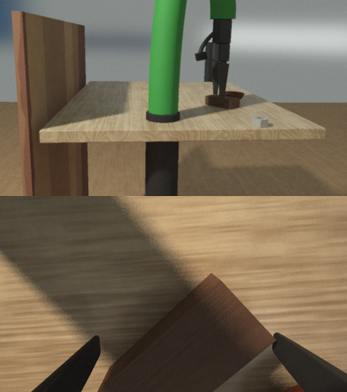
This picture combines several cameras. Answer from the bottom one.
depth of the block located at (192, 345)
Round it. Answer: around 0.12m
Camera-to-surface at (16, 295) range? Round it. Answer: around 0.15m
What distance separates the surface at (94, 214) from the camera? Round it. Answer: around 0.14m
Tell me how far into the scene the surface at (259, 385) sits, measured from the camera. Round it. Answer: around 0.16m
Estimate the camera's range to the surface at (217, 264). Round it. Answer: around 0.14m
